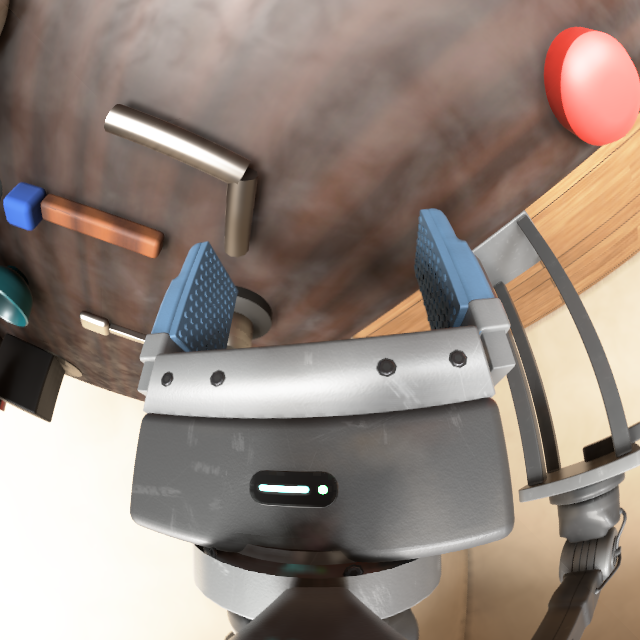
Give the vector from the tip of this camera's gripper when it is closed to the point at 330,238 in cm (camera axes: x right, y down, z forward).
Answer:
(0.8, -2.1, 4.5)

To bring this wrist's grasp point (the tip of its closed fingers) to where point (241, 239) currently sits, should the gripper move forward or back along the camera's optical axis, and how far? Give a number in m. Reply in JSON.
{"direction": "forward", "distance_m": 0.026}

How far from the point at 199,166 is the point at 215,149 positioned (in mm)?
11

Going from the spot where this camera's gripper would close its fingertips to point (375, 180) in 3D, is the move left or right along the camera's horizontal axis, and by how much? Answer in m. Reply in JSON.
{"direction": "right", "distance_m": 0.032}

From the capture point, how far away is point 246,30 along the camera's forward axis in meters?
0.07

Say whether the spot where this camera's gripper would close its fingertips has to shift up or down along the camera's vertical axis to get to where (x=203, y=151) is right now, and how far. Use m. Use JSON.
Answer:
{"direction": "up", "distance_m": 0.048}

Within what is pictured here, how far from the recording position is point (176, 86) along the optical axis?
0.281 feet

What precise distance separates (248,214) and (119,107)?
3.72 inches

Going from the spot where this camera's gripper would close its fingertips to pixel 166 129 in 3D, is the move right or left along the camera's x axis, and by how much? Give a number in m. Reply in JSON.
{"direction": "left", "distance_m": 0.070}

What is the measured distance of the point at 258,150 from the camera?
0.12 meters

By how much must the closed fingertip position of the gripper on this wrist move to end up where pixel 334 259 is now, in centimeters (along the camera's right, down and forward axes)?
(1.2, -1.0, 6.1)

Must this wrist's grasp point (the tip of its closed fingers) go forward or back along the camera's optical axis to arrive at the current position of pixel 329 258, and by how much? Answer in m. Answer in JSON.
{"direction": "forward", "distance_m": 0.060}

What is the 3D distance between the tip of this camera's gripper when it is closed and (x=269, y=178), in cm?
5.3

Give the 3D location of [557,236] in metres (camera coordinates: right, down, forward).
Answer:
(1.115, -0.392, 0.929)

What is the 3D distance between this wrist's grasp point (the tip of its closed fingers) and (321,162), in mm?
50

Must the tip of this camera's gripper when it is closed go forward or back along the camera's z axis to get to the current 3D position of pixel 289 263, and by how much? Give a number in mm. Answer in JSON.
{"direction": "forward", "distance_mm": 64}

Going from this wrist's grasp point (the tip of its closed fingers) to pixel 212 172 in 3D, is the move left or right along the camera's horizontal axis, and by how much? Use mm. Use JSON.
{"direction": "left", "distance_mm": 51}

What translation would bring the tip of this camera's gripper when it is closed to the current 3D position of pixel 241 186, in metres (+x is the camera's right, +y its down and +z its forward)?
(-0.037, -0.035, -0.004)

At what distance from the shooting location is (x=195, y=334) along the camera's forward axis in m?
0.10

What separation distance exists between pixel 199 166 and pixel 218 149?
0.01 meters
